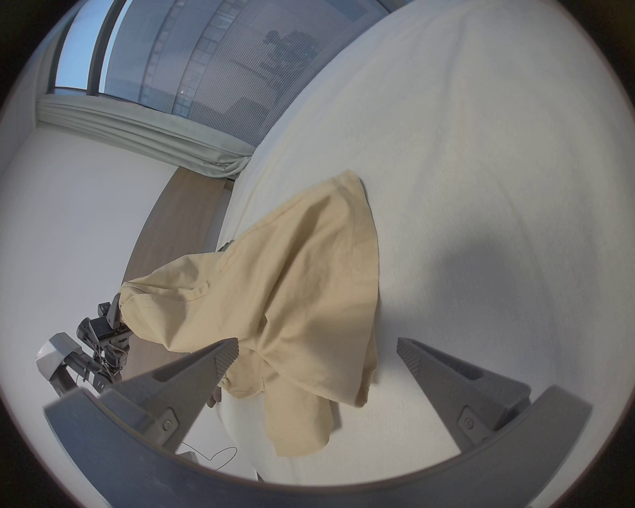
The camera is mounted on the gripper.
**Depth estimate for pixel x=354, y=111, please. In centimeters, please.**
22.4cm

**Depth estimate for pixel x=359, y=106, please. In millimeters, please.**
219mm

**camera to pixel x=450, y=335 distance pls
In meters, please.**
0.081m

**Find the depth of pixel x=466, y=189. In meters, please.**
0.091m

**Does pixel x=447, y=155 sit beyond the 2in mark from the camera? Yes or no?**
Yes

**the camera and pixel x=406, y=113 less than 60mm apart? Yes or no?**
No

